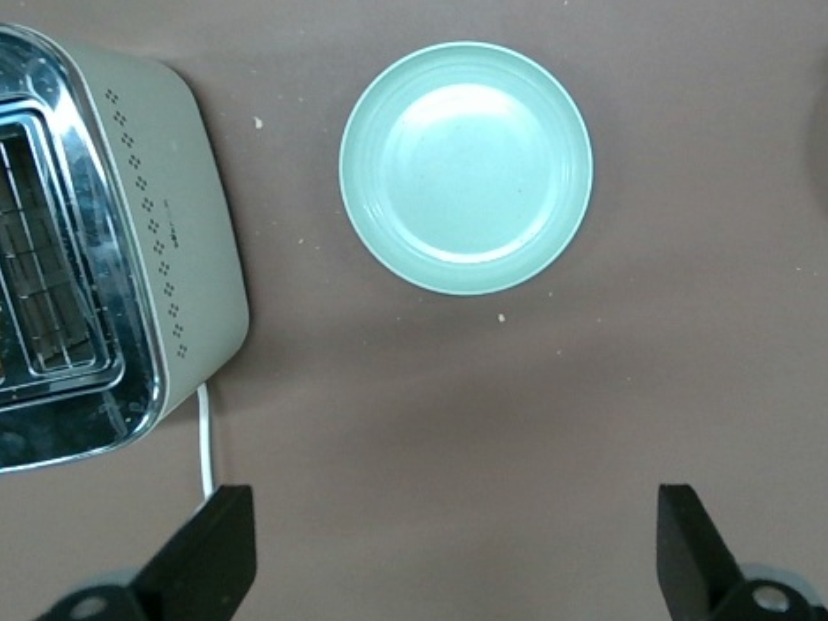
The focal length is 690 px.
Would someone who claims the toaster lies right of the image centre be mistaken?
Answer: Yes
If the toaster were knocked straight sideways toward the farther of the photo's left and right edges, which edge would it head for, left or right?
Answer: Right
